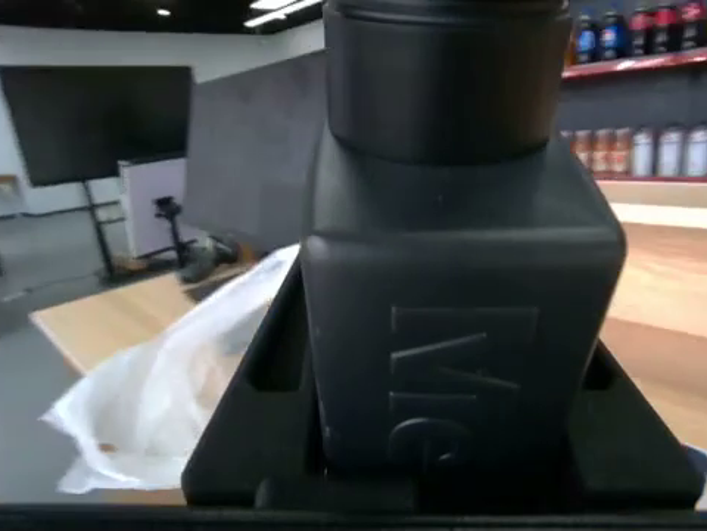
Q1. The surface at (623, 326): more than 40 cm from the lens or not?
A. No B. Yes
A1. B. Yes

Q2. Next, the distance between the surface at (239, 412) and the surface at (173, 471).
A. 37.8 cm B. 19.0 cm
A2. A. 37.8 cm

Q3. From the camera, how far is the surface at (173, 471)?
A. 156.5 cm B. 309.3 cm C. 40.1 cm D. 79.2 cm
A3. C. 40.1 cm

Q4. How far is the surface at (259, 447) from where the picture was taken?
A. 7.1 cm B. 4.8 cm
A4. A. 7.1 cm

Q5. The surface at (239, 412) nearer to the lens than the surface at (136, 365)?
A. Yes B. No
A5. A. Yes

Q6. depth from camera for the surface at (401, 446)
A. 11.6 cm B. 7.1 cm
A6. B. 7.1 cm

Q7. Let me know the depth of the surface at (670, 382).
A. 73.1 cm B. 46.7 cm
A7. B. 46.7 cm

